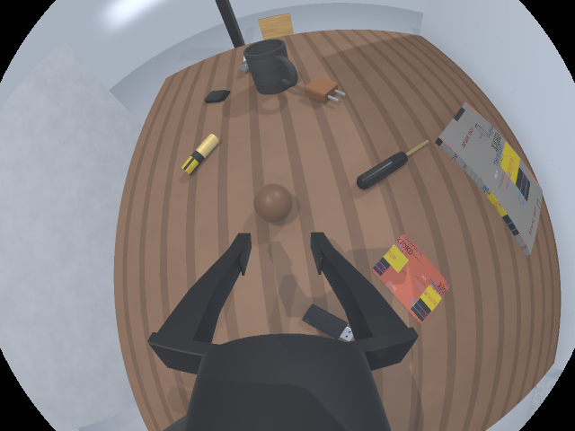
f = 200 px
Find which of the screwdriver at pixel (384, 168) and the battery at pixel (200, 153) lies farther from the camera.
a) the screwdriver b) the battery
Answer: b
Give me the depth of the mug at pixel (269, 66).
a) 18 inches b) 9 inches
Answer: b
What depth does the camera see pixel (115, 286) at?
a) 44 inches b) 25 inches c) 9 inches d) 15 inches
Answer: c
